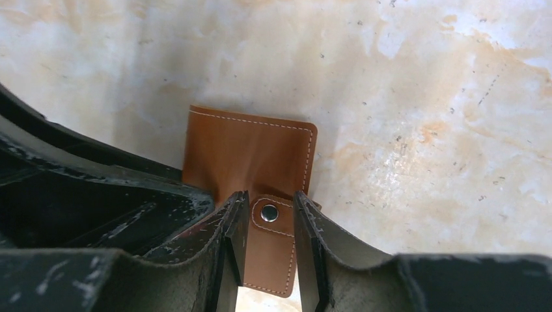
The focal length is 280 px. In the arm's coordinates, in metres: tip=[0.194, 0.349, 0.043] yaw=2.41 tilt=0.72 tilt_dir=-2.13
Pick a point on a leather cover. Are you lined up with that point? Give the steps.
Leather cover: pixel (250, 152)
Where the gripper would land, going straight down: (272, 190)
Offset right in the image ≈ -0.012 m
Offset up in the image ≈ 0.021 m
Image right, in the arm's axes = (cos(yaw), sin(yaw)) = (cos(2.41), sin(2.41)) = (-0.744, 0.668)
Image up, in the arm's axes = (-sin(yaw), cos(yaw)) = (-0.668, -0.744)
Move = offset right * image right + offset up * image up = -0.012 * (-0.744, 0.668) + 0.021 * (-0.668, -0.744) = (-0.005, -0.024) m
New position = tip + move = (0.194, 0.349) + (-0.005, -0.024) = (0.189, 0.325) m
Length of the move = sqrt((-0.005)^2 + (-0.024)^2) = 0.025 m
Lined up (within 0.02 m)? 0.025 >= 0.02, so no
